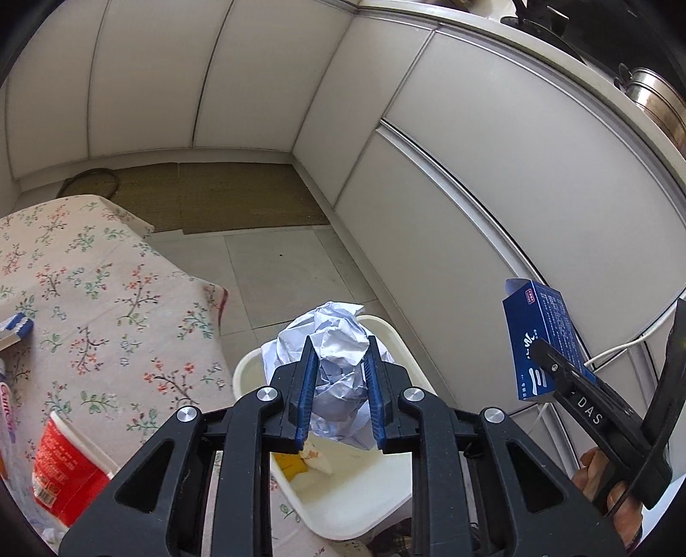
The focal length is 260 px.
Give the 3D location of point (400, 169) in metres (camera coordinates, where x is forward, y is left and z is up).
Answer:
(0.571, -0.134, 0.260)

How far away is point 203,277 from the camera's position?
572mm

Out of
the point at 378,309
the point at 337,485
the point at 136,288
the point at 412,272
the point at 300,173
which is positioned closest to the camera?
the point at 136,288

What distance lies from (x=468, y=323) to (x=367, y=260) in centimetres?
36.5

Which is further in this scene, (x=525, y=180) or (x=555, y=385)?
(x=525, y=180)

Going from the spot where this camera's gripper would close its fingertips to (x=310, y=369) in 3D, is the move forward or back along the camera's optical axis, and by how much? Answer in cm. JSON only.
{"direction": "back", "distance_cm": 3.6}

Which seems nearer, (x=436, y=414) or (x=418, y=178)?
(x=436, y=414)

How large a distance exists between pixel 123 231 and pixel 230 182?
2.098 ft

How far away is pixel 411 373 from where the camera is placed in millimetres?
327

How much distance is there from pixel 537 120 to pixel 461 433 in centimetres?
50.2

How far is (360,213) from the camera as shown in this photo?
70.9cm

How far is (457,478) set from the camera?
1.72 inches

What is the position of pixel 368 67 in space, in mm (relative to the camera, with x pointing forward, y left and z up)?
(572, -73, 610)

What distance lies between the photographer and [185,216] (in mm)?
652

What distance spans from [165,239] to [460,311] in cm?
73.3

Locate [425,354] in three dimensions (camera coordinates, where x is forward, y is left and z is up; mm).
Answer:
(610, -203, -181)

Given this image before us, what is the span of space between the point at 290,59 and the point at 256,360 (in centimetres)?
89.6

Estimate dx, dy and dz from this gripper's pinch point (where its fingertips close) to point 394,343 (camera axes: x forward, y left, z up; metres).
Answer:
(0.215, -0.069, -0.050)

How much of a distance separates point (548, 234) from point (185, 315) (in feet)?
1.741

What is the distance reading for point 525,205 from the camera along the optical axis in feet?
1.187

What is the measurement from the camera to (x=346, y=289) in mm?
742

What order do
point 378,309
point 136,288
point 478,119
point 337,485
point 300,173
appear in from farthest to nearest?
point 300,173 → point 378,309 → point 478,119 → point 337,485 → point 136,288

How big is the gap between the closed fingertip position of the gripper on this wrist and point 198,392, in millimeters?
168

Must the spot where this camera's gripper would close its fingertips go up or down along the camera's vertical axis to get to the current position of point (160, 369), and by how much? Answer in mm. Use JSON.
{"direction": "down", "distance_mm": 51}

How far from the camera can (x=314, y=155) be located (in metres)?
0.848

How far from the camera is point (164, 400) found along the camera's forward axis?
0.600 feet

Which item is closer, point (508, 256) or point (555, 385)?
point (555, 385)
